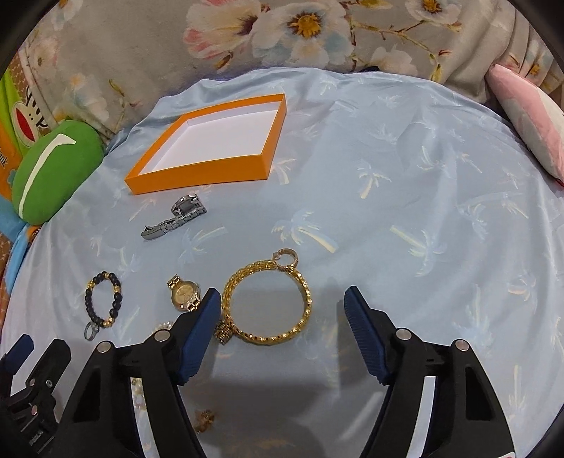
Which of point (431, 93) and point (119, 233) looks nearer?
point (119, 233)

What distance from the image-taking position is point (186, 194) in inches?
9.11

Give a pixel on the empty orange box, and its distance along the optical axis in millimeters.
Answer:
[197,176], 224 millimeters

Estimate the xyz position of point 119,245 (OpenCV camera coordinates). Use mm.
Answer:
(-187, 9, 198)

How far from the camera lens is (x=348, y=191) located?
194 mm

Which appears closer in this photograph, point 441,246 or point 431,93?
point 441,246

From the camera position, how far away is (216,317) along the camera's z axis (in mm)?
106

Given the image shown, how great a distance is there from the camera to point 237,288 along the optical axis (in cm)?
14.8

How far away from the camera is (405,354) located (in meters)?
0.061

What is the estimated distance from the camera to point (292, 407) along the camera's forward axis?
0.307 ft

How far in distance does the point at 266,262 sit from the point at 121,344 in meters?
0.141

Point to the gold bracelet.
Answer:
[270,303]

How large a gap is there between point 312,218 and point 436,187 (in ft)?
0.434

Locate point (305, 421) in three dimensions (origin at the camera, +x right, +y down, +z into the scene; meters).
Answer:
(0.012, 0.100, 0.087)

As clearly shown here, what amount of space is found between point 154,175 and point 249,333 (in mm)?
218

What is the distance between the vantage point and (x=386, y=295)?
0.416 ft

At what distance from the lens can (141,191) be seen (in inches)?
9.88

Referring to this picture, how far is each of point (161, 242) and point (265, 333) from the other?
0.136 meters
